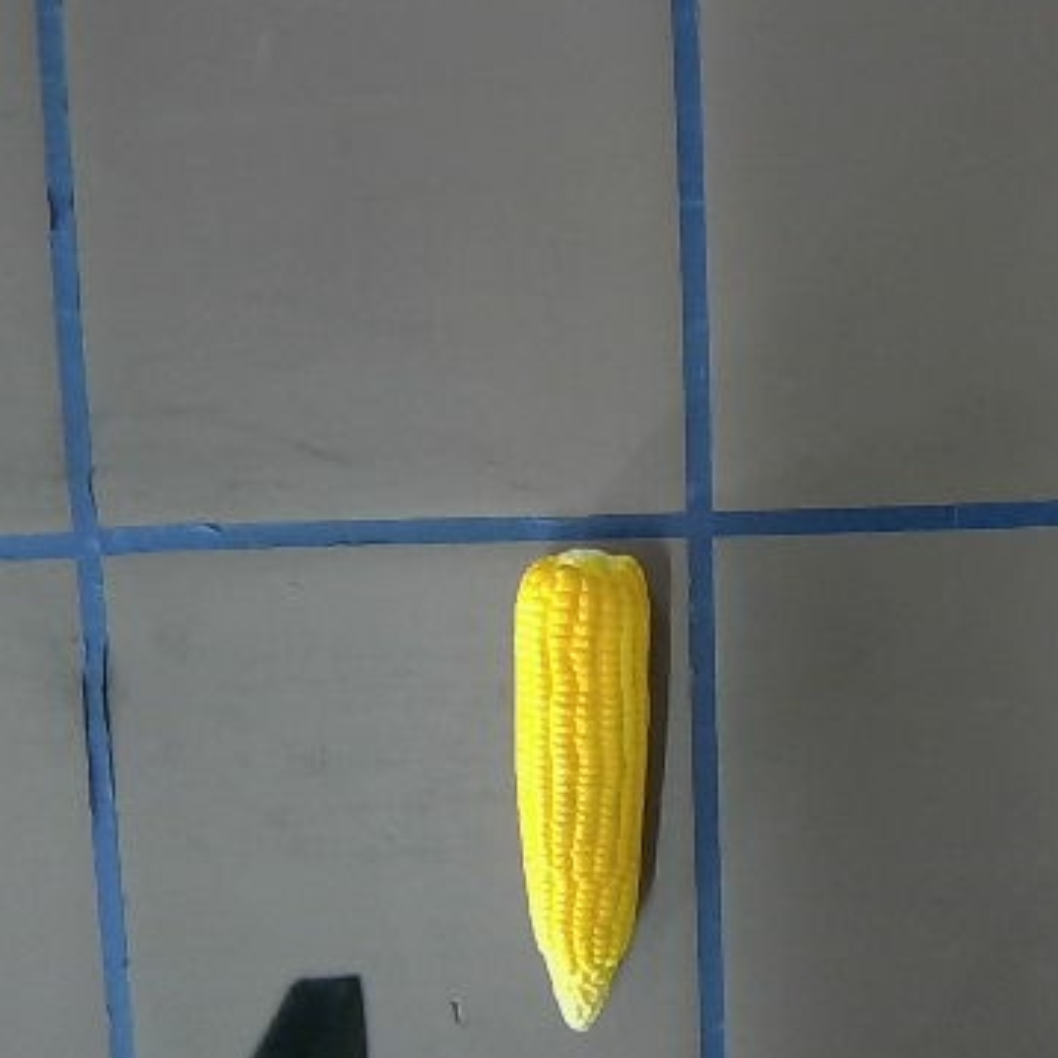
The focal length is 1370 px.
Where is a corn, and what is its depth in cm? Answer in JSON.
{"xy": [583, 790], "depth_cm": 49.4}
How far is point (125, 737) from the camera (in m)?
0.544
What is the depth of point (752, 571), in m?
0.529
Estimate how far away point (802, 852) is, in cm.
53.9
